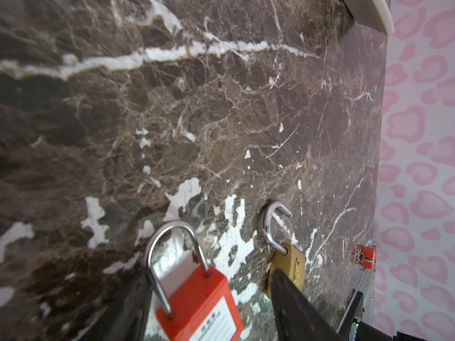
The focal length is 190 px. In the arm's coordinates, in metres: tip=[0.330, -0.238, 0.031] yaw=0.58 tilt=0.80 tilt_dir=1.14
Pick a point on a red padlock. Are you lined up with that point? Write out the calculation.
Red padlock: at (202, 317)
Spot straight below the gripper: (181, 261)
Offset right in the picture ~ 0.001 m
Offset up in the picture ~ -0.021 m
Picture right, in the arm's axes = (cos(yaw), sin(yaw)) = (cos(0.58), sin(0.58)) = (0.836, 0.548)
Picture up, in the arm's axes = (-sin(yaw), cos(yaw)) = (-0.548, 0.836)
Move = offset right * picture right + offset up * picture up = 0.001 * (0.836, 0.548) + (-0.021) * (-0.548, 0.836) = (0.012, -0.017) m
Target = tip + move = (0.330, -0.238) + (0.012, -0.017) = (0.342, -0.255) m
Distance to move = sqrt(0.012**2 + (-0.017)**2) = 0.021 m
Lined up (within 0.02 m)? 0.021 >= 0.02, so no
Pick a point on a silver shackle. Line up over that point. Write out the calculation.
Silver shackle: at (170, 225)
Spot straight below the gripper: (181, 261)
Offset right in the picture ~ -0.007 m
Offset up in the picture ~ 0.022 m
Picture right, in the arm's axes = (cos(yaw), sin(yaw)) = (cos(0.58), sin(0.58)) = (0.836, 0.548)
Picture up, in the arm's axes = (-sin(yaw), cos(yaw)) = (-0.548, 0.836)
Move = offset right * picture right + offset up * picture up = -0.007 * (0.836, 0.548) + 0.022 * (-0.548, 0.836) = (-0.018, 0.015) m
Target = tip + move = (0.330, -0.238) + (-0.018, 0.015) = (0.312, -0.223) m
Distance to move = sqrt((-0.018)**2 + 0.015**2) = 0.023 m
Already lined up (within 0.02 m)? 0.023 >= 0.02, so no
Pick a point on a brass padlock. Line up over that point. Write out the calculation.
Brass padlock: at (289, 261)
Spot straight below the gripper: (181, 261)
Offset right in the picture ~ 0.104 m
Offset up in the picture ~ -0.031 m
Picture right, in the arm's axes = (cos(yaw), sin(yaw)) = (cos(0.58), sin(0.58)) = (0.836, 0.548)
Picture up, in the arm's axes = (-sin(yaw), cos(yaw)) = (-0.548, 0.836)
Move = offset right * picture right + offset up * picture up = 0.104 * (0.836, 0.548) + (-0.031) * (-0.548, 0.836) = (0.104, 0.031) m
Target = tip + move = (0.330, -0.238) + (0.104, 0.031) = (0.434, -0.207) m
Distance to move = sqrt(0.104**2 + 0.031**2) = 0.109 m
Already lined up (within 0.02 m)? 0.109 >= 0.02, so no
